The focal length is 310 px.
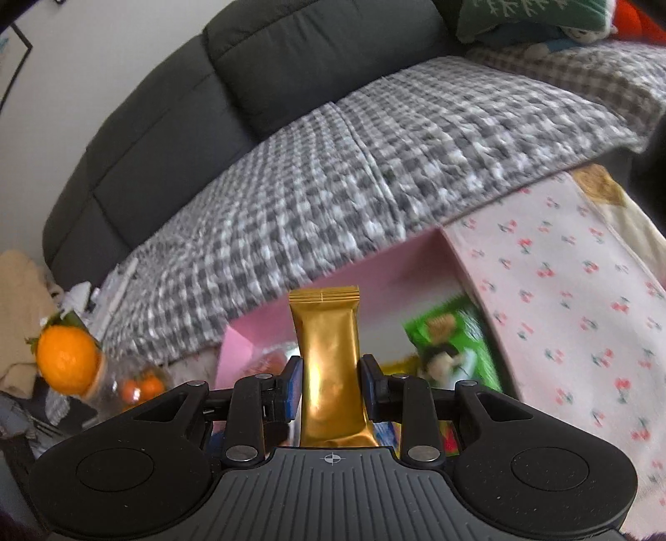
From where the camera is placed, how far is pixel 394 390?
9.5 cm

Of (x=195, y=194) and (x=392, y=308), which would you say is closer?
(x=392, y=308)

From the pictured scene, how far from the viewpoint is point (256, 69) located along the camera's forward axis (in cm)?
58.8

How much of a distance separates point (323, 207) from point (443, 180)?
0.131 m

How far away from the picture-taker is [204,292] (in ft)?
1.241

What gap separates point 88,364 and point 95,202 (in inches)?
31.69

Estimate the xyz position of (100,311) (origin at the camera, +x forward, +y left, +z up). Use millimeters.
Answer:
(706, 667, -67)

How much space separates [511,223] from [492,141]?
0.092 m

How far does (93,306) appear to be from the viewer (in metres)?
0.846

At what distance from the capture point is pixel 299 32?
1.731 feet

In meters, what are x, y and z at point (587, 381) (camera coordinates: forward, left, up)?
(0.152, -0.174, -0.065)

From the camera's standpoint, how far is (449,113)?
1.049ft

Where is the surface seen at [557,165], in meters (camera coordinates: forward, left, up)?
(0.238, -0.228, 0.124)

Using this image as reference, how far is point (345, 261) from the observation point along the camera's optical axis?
0.312 metres

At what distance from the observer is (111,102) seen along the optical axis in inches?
29.13

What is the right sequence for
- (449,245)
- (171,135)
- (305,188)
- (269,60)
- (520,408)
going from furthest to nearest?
(171,135) > (269,60) > (305,188) > (449,245) > (520,408)

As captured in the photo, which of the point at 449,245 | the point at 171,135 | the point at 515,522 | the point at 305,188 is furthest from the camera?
the point at 171,135

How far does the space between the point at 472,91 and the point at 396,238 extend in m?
0.264

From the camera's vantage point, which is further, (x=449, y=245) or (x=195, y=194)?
(x=195, y=194)

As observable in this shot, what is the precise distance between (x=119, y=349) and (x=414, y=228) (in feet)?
1.677

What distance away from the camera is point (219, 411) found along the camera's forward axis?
83mm

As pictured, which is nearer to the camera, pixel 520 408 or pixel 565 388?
pixel 520 408

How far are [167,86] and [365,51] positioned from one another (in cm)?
54.8
